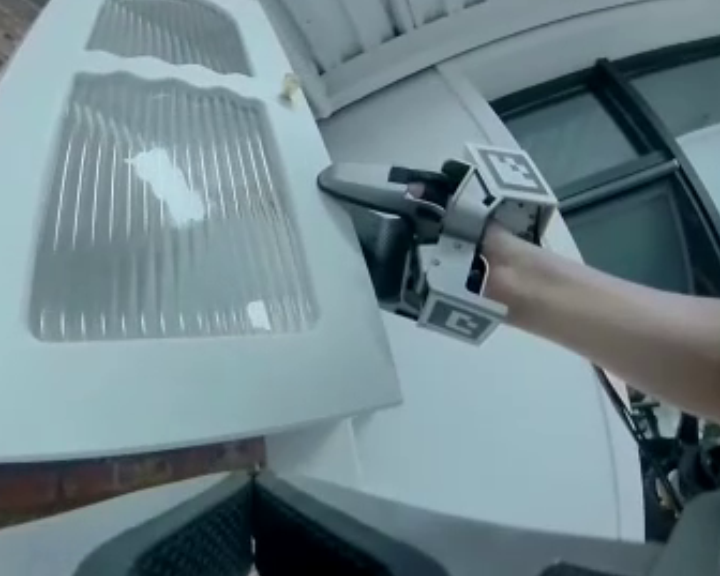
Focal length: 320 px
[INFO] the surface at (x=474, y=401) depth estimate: 45.0 inches
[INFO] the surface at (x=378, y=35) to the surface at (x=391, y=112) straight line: 17.4 inches
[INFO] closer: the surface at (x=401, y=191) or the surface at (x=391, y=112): the surface at (x=401, y=191)
